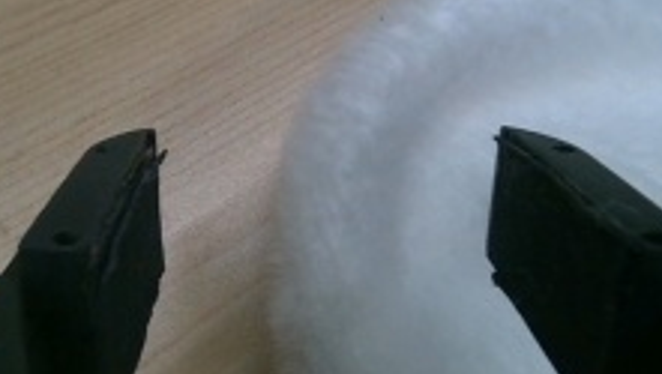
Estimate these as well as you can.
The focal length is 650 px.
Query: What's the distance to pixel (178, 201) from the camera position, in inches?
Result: roughly 5.9 in
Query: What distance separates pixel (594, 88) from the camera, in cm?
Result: roughly 13.9 cm
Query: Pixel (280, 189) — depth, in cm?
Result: roughly 15.3 cm
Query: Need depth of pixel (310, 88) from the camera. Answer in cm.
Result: roughly 15.9 cm
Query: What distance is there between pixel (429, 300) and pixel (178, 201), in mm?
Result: roughly 61 mm
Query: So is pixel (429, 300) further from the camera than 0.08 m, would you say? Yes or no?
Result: yes
